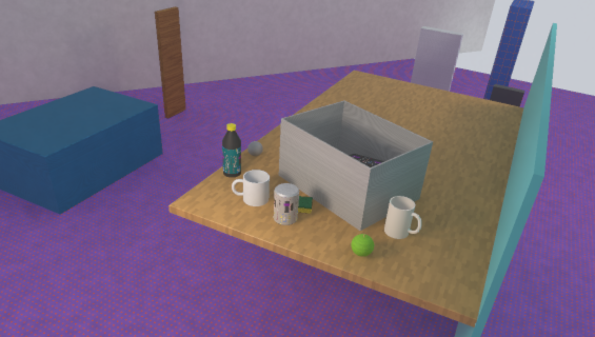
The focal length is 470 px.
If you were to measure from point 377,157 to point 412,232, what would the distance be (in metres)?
0.385

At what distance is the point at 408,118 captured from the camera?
7.163ft

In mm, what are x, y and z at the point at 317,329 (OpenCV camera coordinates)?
(89, 703, 2017)

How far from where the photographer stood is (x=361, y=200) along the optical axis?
1370 millimetres

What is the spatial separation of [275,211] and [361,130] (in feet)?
1.639

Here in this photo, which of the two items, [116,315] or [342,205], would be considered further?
[116,315]

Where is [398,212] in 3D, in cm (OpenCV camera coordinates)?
(29.5, 12.7, 134.5)

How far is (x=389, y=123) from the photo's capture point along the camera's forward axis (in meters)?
1.593

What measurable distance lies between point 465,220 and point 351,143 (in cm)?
51.2

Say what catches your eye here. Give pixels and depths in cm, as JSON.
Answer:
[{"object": "bottle", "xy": [232, 152], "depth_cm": 158.8}, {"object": "mug", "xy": [254, 191], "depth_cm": 146.6}, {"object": "can", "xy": [285, 203], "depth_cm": 137.3}]

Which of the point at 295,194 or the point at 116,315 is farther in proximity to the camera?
the point at 116,315

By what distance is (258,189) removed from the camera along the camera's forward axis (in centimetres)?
146.4

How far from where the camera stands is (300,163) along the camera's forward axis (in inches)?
60.97

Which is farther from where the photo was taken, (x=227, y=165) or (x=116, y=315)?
(x=116, y=315)

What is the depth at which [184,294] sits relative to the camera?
2156 mm

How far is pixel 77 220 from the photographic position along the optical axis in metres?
2.585

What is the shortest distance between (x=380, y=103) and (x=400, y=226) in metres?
1.079

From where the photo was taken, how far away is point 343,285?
2.255m
